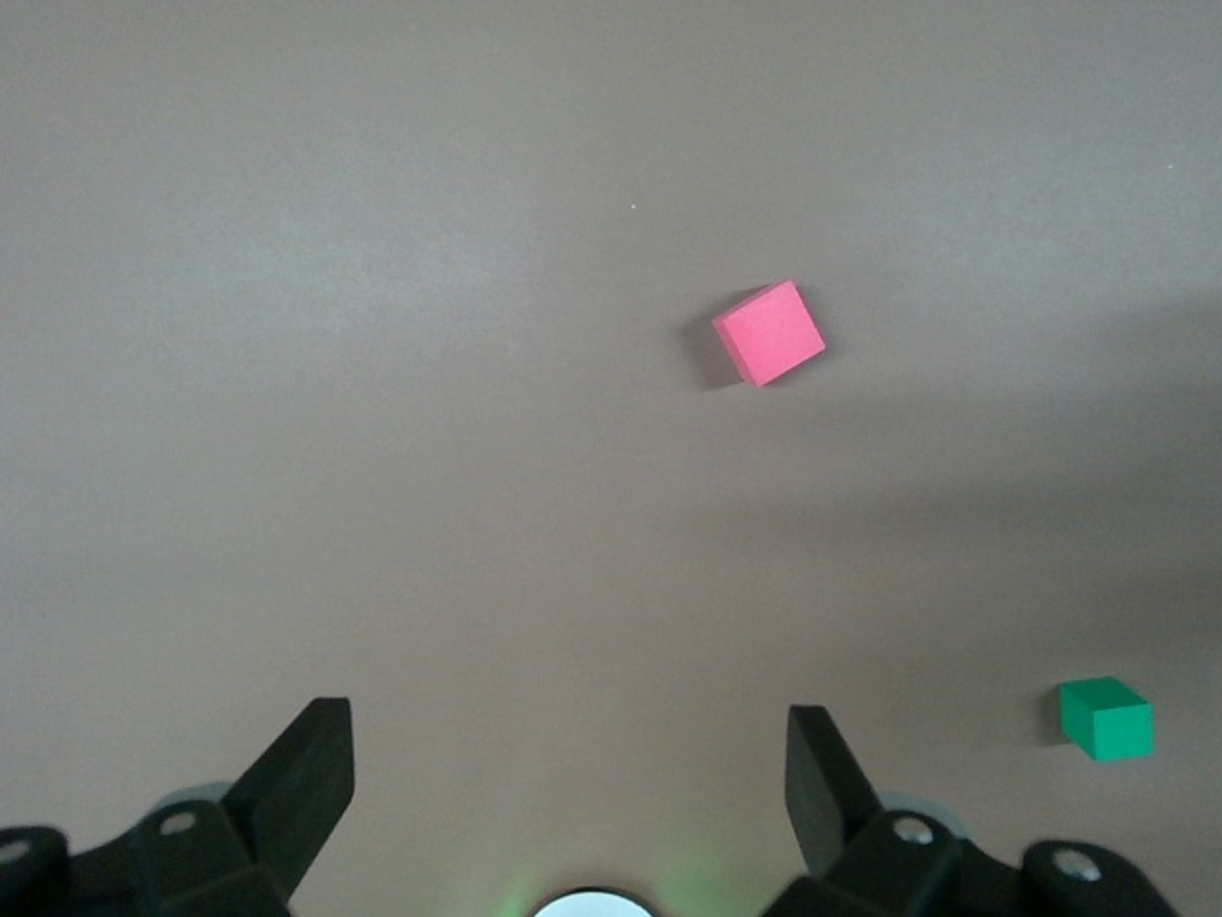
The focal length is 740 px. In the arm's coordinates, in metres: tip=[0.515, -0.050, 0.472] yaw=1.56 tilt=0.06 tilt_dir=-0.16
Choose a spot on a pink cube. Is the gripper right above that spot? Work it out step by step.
Pink cube: pixel (770, 335)
Going straight down, the gripper lands at: (610, 456)
Gap right in the picture ≈ 0.124 m
Gap up in the picture ≈ 0.099 m
Picture right, in the arm's axes = (cos(yaw), sin(yaw)) = (cos(1.56), sin(1.56)) = (0.011, 1.000)
Picture up, in the arm's axes = (-sin(yaw), cos(yaw)) = (-1.000, 0.011)
Move = gap right · picture right + gap up · picture up = 0.124 · (0.011, 1.000) + 0.099 · (-1.000, 0.011) = (-0.098, 0.125) m
New position = tip + move = (0.515, -0.050) + (-0.098, 0.125) = (0.417, 0.075) m
Distance to move = √((-0.098)² + 0.125²) = 0.159 m
Lined up (within 0.02 m)? 0.159 ≥ 0.02, so no
